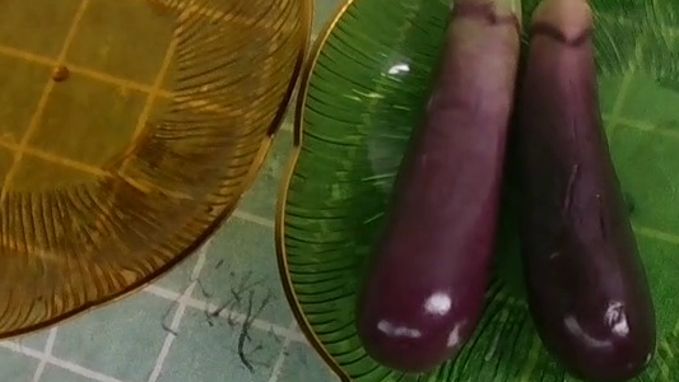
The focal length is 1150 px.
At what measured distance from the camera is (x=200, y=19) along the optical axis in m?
0.508

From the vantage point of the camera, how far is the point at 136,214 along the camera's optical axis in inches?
19.06

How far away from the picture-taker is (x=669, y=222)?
42.2cm

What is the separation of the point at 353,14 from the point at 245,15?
0.218 feet

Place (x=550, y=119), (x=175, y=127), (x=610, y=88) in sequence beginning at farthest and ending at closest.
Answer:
(x=175, y=127)
(x=610, y=88)
(x=550, y=119)

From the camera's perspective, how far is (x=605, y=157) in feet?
1.334

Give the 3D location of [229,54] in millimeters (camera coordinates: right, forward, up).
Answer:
(-45, 497, 56)

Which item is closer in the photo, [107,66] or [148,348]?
[148,348]

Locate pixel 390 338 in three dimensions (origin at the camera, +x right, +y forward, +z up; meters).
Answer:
(0.017, 0.397, -0.051)

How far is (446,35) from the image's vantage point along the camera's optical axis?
1.441 ft

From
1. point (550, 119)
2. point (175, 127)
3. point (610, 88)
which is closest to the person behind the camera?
point (550, 119)

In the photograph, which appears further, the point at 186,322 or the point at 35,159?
the point at 35,159

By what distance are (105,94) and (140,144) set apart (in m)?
0.030

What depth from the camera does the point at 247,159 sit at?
45.3cm

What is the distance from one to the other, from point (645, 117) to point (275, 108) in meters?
0.141

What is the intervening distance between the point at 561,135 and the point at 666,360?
0.295 feet

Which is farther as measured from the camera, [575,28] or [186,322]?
[186,322]

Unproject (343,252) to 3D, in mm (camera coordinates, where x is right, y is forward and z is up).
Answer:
(1, 435, -23)

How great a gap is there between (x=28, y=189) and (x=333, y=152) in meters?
0.142

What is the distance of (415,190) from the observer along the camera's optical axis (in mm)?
412

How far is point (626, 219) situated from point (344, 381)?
0.114m

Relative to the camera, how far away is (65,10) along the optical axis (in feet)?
1.741

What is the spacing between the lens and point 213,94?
19.48 inches
